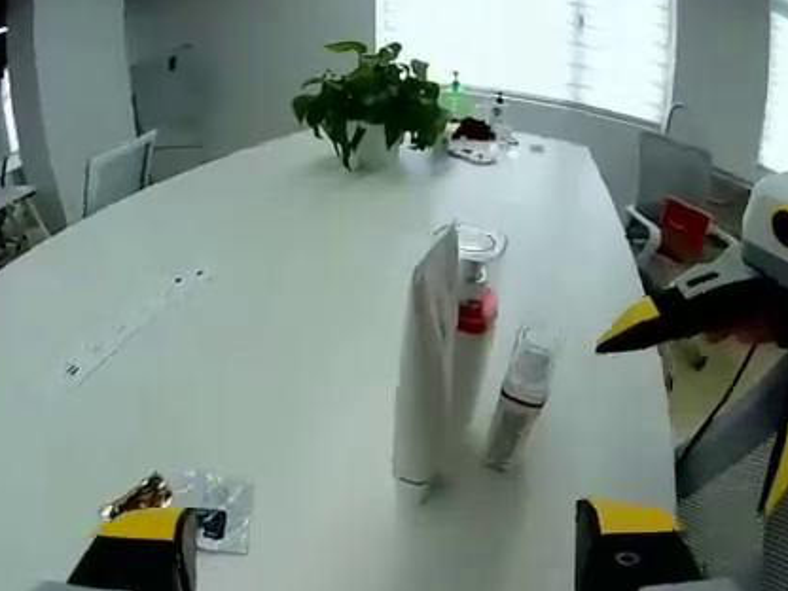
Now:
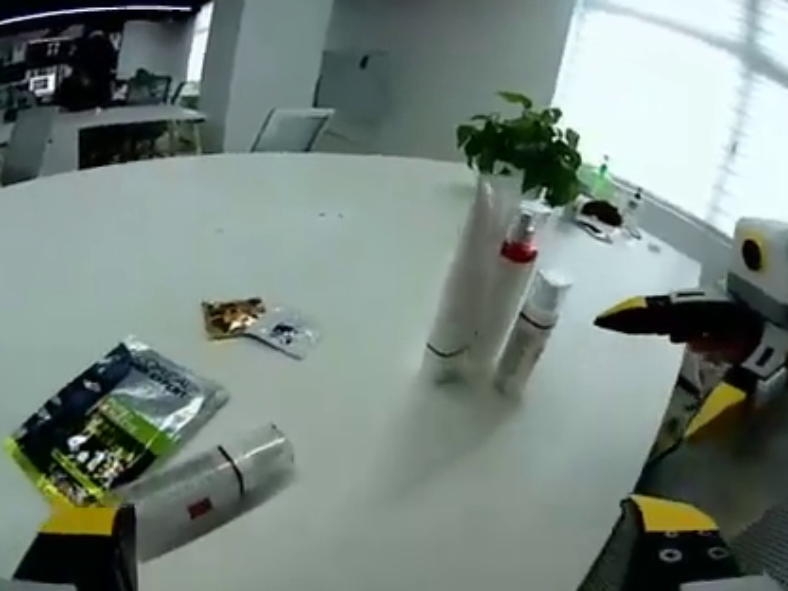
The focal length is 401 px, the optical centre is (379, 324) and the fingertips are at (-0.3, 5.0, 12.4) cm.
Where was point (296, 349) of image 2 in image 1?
[234, 542]
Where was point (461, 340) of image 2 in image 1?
[435, 456]
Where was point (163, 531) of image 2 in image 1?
out of view
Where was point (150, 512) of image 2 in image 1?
out of view
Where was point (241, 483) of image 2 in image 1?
out of view
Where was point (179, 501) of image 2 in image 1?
out of view
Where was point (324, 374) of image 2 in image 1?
[286, 564]
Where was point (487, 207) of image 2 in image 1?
[426, 290]
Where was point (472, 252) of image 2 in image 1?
[423, 352]
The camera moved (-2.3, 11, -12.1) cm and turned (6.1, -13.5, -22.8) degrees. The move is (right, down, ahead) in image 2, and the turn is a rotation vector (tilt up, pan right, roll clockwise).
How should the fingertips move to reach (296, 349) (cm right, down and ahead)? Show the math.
Same point in image 1: (234, 542)
Lens distortion: too large to triangulate
Depth by eye ≈ 36.2 cm
Right of the camera = (x - centre x) * depth / focal length = (296 - 379) * 36.2 / 401 = -7.5 cm
Down from the camera = (y - centre y) * depth / focal length = (349 - 324) * 36.2 / 401 = 2.3 cm
From the fingertips = (right, down, depth) - fingertips = (-7.5, 2.3, 36.2) - (-0.3, 5.0, 12.4) = (-7.2, -2.7, 23.8) cm
If I closed now, would that point be between the fingertips? no
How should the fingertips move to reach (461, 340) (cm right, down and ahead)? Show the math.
Same point in image 1: (435, 456)
Lens distortion: small
Without the rotation = (435, 456) rotated by (-6.1, 13.5, 22.8) degrees = (467, 544)
Disparity in y = 544 - 340 = 204 px
Pixels from centre = 544 - 324 = 220 px
Depth = (focal length * move down - pixels from centre * move ahead) / disparity = (401 * 11 - 220 * (-12.1)) / 204 = (4411 - (-2662)) / 204 = 7073 / 204 = 34.7 cm
Right of the camera = (x - centre x) * depth / focal length = (461 - 379) * 34.7 / 401 = 7.1 cm
Down from the camera = (y - centre y) * depth / focal length = (340 - 324) * 34.7 / 401 = 1.4 cm
From the fingertips = (right, down, depth) - fingertips = (7.1, 1.4, 34.7) - (-0.3, 5.0, 12.4) = (7.4, -3.6, 22.3) cm
If I closed now, would that point be between the fingertips? no
